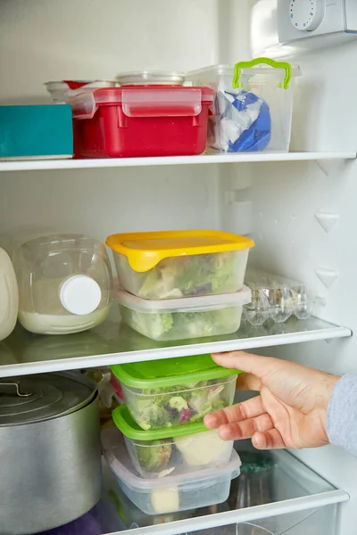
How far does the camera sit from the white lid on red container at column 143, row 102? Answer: I'd estimate 48.2 in.
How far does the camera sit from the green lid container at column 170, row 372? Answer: I'd estimate 51.4 in.
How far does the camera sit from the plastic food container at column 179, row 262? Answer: I'd estimate 50.2 in.
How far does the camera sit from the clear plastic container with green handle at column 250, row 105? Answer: I'd estimate 50.1 in.
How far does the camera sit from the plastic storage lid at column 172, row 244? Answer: I'd estimate 51.9 in.
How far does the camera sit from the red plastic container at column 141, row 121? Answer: I'd estimate 48.5 in.
